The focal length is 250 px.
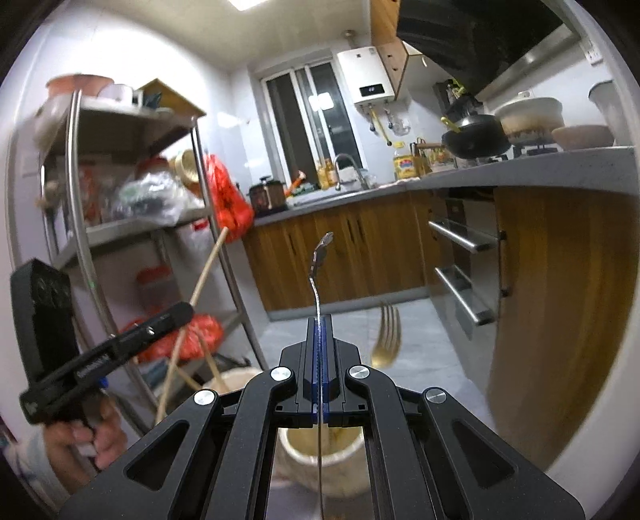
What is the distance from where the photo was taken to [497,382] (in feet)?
1.57

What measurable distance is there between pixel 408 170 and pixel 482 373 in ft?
4.77

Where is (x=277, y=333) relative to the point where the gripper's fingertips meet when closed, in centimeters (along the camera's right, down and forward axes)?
(-30.6, 44.9, 154.4)

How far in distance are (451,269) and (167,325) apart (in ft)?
3.24

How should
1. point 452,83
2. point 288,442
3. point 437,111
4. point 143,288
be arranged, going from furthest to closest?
point 437,111
point 452,83
point 143,288
point 288,442

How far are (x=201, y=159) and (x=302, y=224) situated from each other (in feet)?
2.86

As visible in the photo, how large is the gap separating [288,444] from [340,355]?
0.14m

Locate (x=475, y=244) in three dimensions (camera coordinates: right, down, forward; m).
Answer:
(0.375, -0.047, 0.511)

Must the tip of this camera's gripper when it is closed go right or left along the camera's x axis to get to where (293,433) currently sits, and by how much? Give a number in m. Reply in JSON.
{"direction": "left", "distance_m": 0.027}

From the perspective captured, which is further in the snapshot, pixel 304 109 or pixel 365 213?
pixel 304 109

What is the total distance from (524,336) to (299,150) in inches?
86.88

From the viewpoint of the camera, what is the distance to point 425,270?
1515 millimetres

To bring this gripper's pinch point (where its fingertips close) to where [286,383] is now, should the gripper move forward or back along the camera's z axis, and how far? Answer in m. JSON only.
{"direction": "back", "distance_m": 0.054}

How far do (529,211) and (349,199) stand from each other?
124.7 centimetres

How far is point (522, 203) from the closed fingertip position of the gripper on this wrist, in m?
0.41

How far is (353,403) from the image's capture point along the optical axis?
70 mm

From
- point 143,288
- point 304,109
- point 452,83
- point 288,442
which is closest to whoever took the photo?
point 288,442

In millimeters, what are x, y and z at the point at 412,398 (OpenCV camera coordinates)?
(31, 46, 71)

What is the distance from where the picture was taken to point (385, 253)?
1.55 metres

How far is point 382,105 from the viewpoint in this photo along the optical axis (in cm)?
171.3

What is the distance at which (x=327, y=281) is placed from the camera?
5.505 feet

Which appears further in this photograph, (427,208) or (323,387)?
(427,208)

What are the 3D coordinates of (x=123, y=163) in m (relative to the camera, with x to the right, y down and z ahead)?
(-0.856, -0.434, 0.744)

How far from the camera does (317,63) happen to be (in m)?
1.81

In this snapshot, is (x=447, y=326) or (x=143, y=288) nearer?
(x=143, y=288)

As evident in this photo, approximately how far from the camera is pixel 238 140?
184.2 centimetres

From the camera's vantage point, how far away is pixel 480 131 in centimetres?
69.2
